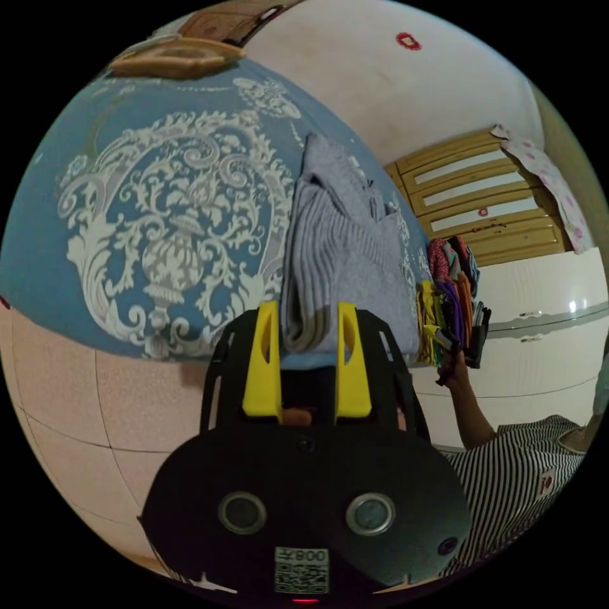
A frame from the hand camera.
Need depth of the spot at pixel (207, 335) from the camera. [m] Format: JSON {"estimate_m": 0.202}
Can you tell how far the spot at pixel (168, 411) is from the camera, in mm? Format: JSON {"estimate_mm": 563}
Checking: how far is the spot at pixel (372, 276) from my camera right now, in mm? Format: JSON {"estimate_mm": 440}
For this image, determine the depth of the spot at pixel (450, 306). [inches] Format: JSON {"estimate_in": 28.1}
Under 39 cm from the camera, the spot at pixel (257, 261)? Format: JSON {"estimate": true}
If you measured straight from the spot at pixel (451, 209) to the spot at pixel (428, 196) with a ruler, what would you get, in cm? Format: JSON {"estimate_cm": 41.0}
